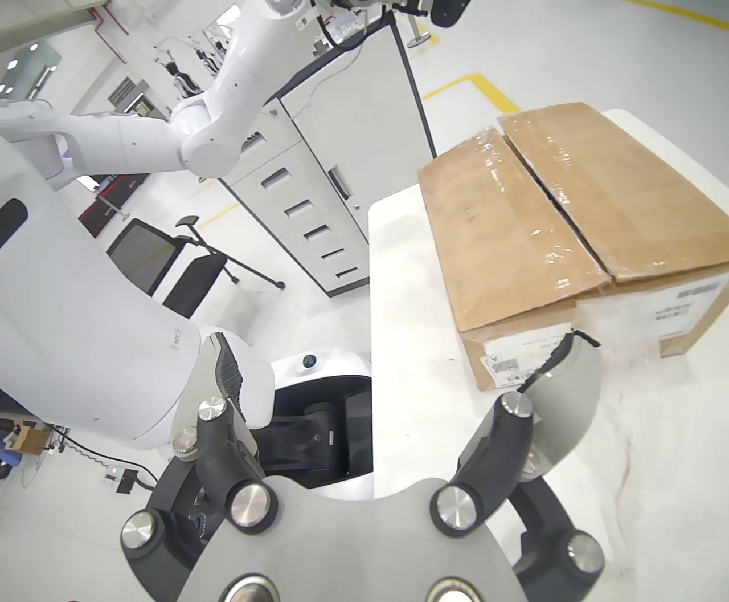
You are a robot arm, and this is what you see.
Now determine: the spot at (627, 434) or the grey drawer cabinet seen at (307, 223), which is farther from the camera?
The grey drawer cabinet seen at (307, 223)
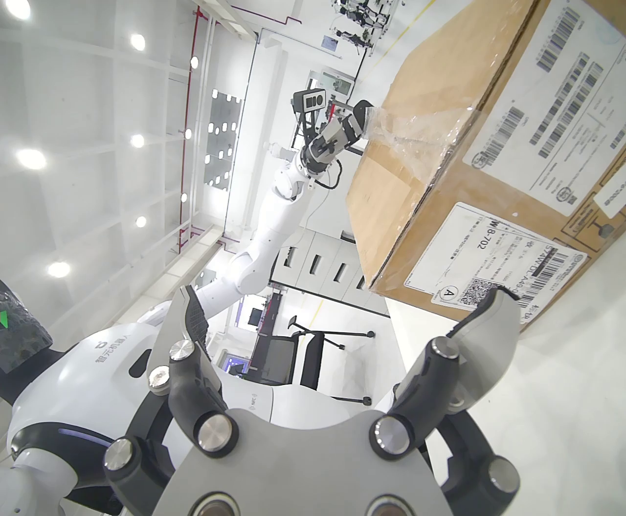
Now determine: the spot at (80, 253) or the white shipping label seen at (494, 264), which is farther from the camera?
The spot at (80, 253)
